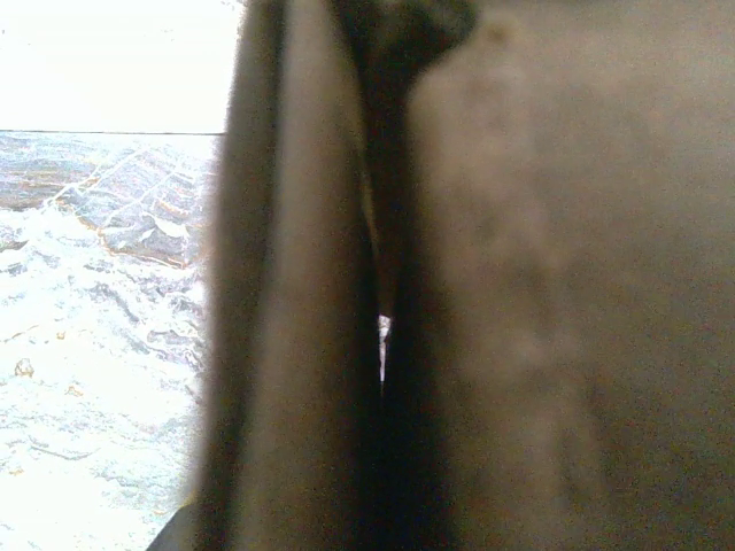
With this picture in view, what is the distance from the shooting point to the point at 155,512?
12.77 inches

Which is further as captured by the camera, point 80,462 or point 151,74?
point 151,74

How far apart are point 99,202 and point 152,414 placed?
0.20 meters

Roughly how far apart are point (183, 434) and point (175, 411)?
19 mm

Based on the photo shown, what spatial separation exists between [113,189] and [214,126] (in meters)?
0.11

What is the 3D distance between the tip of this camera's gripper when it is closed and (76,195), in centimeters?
42.3

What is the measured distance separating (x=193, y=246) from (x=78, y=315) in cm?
10.6

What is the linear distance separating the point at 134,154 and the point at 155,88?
0.07 meters

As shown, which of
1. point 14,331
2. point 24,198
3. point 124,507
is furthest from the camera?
point 24,198

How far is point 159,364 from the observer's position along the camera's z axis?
0.36 meters

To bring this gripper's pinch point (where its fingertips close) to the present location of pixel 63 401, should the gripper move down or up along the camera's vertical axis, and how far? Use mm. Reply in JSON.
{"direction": "down", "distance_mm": 61}

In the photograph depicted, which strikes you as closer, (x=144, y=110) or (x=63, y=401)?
(x=63, y=401)

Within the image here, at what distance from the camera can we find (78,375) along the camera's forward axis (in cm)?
35.0

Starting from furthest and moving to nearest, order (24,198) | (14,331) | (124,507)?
(24,198) → (14,331) → (124,507)

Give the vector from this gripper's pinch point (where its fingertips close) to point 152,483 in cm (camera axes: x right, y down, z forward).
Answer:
(-16.5, 11.9, 23.8)

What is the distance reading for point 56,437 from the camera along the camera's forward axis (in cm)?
33.3

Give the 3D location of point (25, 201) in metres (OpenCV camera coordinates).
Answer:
(-0.307, -0.066, 0.394)

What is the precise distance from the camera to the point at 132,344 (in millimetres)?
364

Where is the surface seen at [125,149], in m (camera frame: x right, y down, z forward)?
(-0.235, -0.120, 0.425)

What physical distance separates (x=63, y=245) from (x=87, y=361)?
0.350 feet

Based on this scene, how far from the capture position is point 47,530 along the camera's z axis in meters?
0.31

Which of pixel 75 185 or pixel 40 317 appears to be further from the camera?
pixel 75 185

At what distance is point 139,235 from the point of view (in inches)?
15.63

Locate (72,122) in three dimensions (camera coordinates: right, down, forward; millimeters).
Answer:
(-279, -143, 414)

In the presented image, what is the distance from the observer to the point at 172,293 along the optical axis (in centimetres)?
38.3

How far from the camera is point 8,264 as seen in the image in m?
0.37
